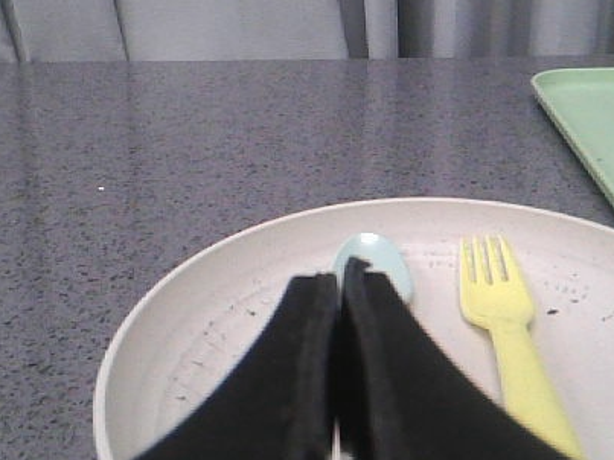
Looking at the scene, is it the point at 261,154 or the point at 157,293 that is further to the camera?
the point at 261,154

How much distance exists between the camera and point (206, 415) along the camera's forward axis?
79 millimetres

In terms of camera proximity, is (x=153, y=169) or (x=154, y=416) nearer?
(x=154, y=416)

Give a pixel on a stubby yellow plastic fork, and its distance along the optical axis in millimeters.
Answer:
(508, 328), 263 millimeters

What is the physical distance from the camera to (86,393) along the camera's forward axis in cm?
25.9

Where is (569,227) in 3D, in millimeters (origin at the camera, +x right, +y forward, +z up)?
(103, 293, 1)

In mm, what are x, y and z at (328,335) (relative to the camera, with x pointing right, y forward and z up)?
(3, 102, -14)

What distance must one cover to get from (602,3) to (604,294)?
0.45 metres

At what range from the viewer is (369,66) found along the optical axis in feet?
2.02

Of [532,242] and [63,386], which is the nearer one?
[63,386]

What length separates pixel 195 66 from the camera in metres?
0.64

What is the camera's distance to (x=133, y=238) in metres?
0.36

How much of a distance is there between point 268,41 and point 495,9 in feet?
0.68

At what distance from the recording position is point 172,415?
23.6 centimetres

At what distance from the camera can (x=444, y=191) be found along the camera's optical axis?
390 millimetres

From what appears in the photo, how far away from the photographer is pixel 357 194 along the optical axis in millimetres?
391

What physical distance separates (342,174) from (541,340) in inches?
6.85

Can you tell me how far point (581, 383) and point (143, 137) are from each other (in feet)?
1.05
